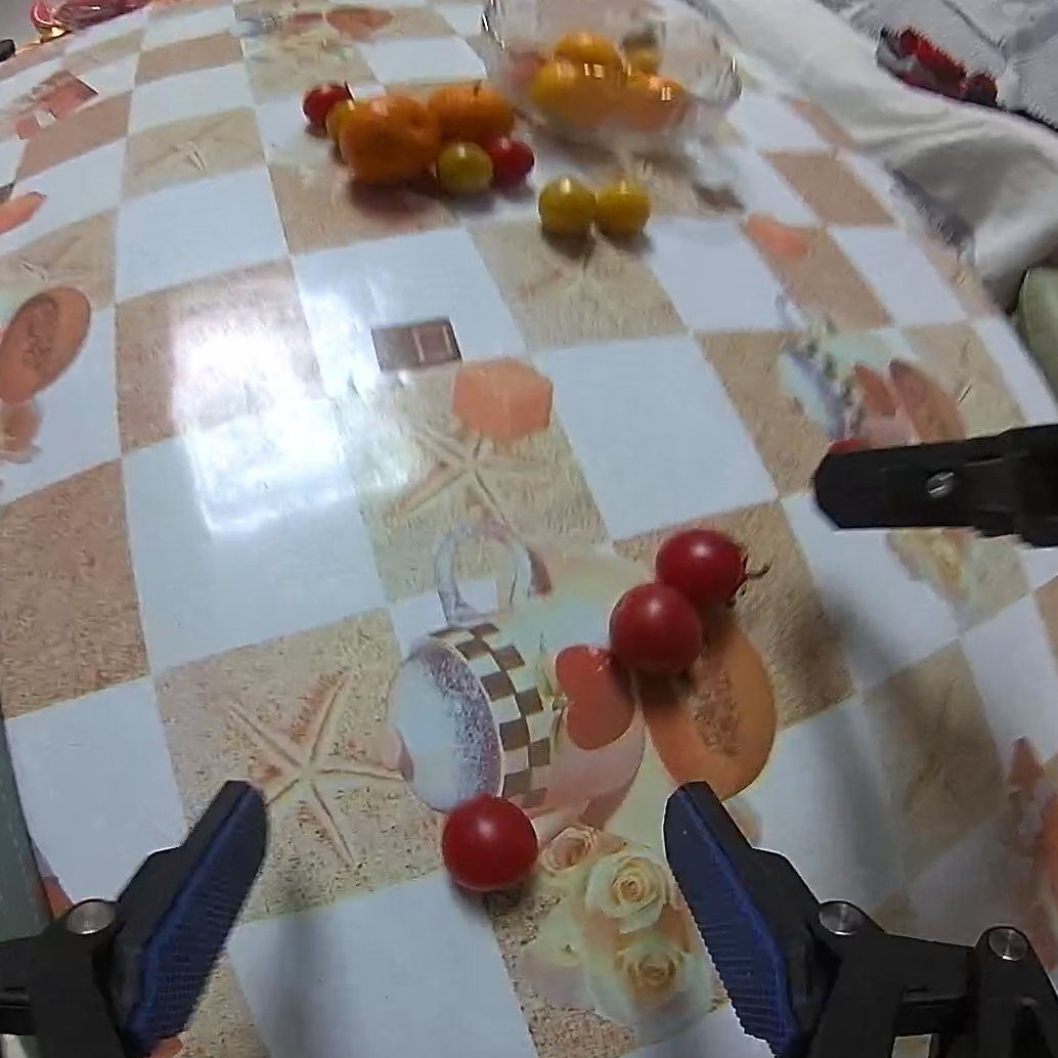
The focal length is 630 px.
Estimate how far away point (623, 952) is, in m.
0.140
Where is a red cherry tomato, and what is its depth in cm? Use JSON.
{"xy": [489, 843], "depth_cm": 13.1}
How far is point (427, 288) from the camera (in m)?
0.187
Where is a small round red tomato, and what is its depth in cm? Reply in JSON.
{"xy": [654, 626], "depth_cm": 14.6}
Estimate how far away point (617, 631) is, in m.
0.151
